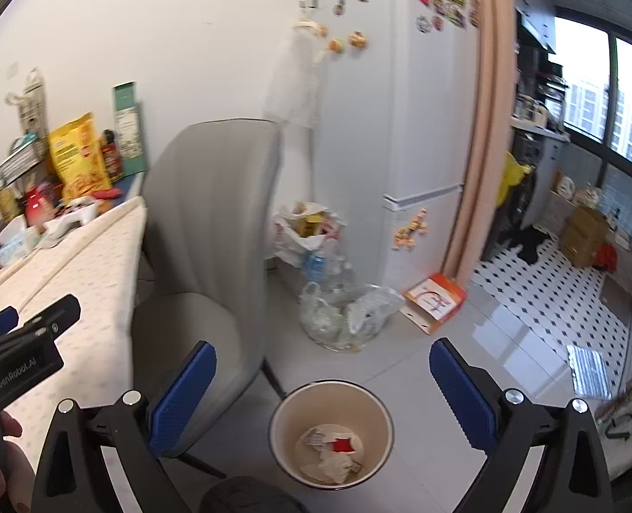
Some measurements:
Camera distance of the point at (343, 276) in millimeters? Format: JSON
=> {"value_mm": 1171}
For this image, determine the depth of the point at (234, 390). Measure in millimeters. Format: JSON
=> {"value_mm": 514}
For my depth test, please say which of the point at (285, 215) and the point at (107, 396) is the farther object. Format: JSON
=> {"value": "point at (285, 215)"}
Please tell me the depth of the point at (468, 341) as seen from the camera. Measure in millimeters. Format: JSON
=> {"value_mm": 1056}
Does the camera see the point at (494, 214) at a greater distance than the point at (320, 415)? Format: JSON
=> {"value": true}
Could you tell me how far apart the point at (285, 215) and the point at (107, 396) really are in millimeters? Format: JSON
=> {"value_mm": 1089}
